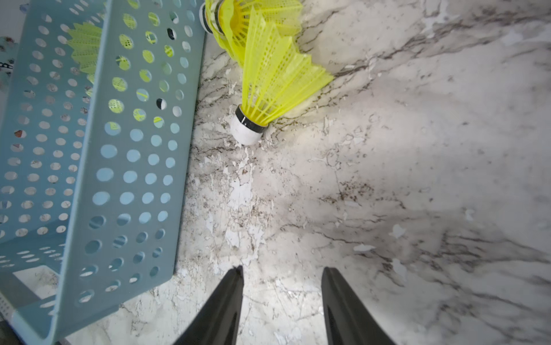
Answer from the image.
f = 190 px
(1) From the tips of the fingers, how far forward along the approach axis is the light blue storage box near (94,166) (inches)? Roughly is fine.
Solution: 2 in
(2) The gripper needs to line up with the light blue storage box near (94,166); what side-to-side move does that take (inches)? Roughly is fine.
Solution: 5 in left
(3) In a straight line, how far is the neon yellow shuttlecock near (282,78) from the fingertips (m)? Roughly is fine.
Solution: 0.10 m
